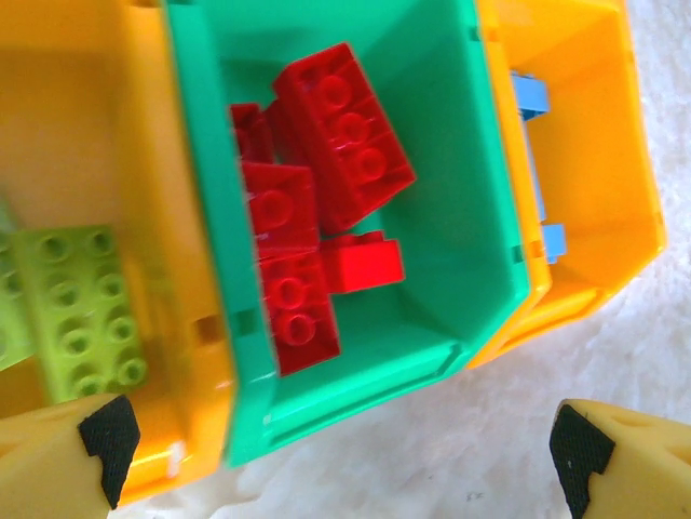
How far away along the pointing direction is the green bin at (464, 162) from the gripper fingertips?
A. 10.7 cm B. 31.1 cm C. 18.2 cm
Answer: A
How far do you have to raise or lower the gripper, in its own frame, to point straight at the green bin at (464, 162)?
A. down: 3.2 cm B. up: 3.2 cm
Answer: B
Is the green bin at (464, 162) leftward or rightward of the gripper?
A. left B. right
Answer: B
